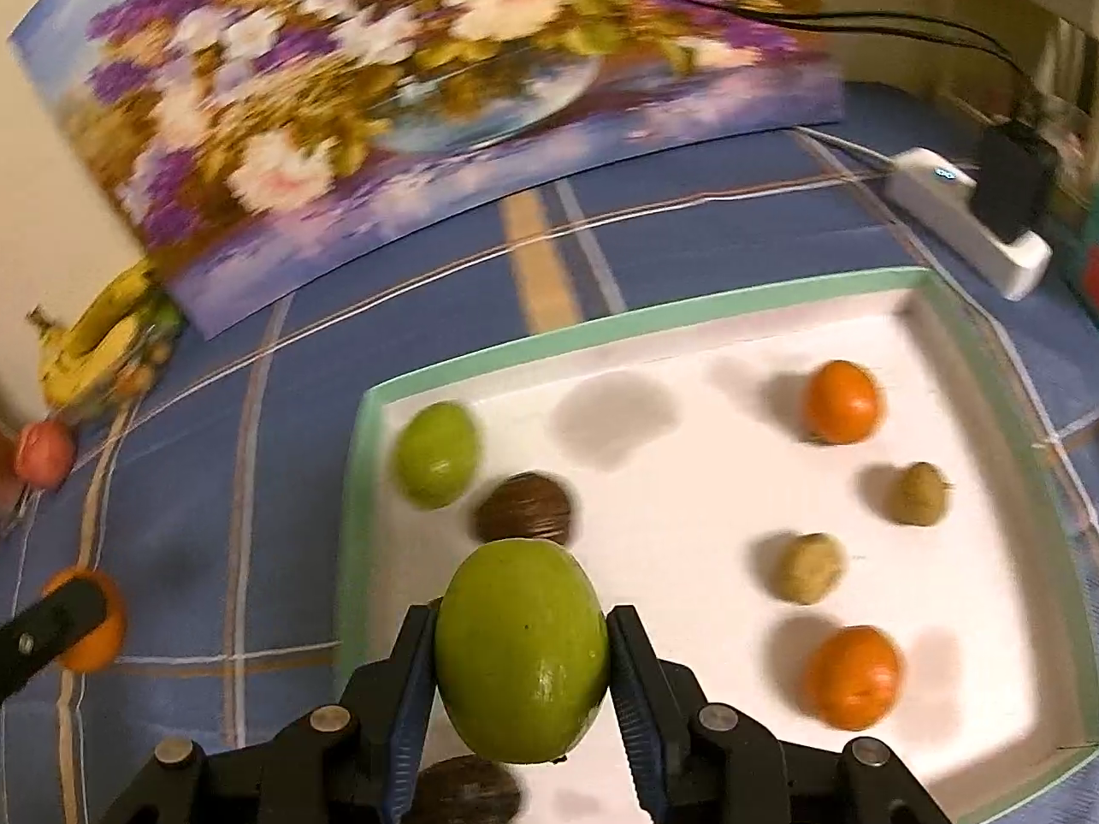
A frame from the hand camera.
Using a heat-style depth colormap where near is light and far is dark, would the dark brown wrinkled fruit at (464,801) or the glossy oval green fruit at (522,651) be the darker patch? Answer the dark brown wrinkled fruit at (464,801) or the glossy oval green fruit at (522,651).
the dark brown wrinkled fruit
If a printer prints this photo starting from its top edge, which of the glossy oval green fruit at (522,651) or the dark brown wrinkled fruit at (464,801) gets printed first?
the glossy oval green fruit
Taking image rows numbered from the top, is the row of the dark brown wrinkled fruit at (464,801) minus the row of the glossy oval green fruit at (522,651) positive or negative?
positive
